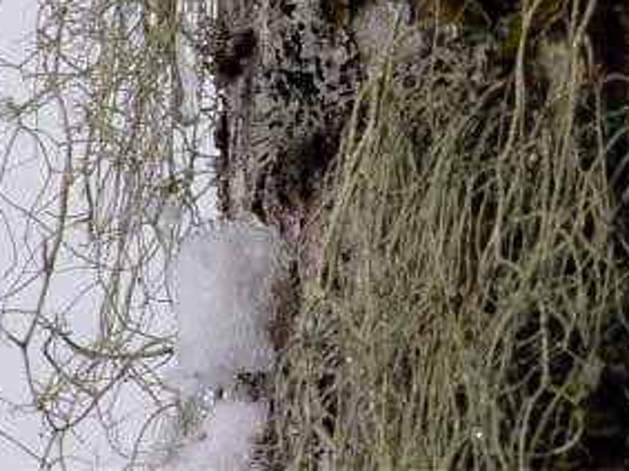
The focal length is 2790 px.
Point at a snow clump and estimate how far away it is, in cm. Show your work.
Position in the image: (225, 303)
Opposite edges: (210, 387), (238, 223)
Apparent size = √((238 - 210)² + (387 - 223)²) = 166 px
True size ≈ 3.5 cm
Depth = focal length × true size / apparent size = 2790 × 3.5 / 166 = 58.8 cm
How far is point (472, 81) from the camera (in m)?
0.530
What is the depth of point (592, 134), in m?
0.521
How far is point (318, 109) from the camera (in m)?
0.563
